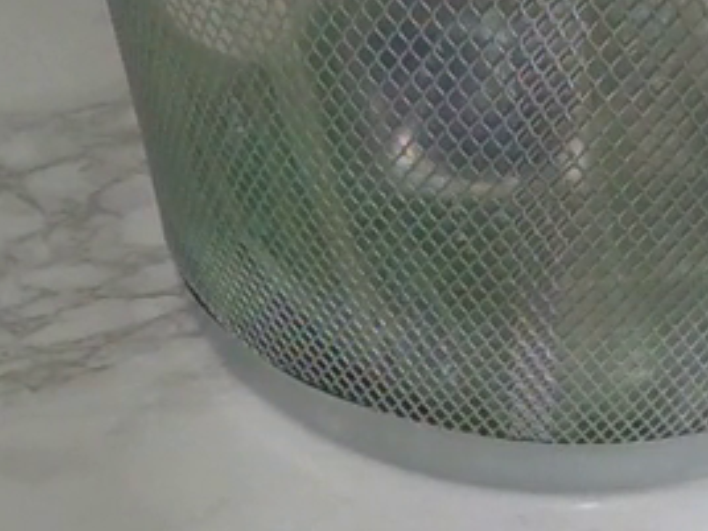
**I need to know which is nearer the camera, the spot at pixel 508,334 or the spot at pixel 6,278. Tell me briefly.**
The spot at pixel 508,334, it seems.

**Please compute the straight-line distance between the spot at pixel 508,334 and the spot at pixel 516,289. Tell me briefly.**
~13mm

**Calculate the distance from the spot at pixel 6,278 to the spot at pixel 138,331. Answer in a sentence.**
It comes to 48mm.

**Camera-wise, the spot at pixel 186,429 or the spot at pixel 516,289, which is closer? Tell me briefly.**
Should be the spot at pixel 516,289.

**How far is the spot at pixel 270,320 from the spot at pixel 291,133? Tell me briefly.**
~56mm

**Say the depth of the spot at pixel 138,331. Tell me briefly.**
277mm from the camera.

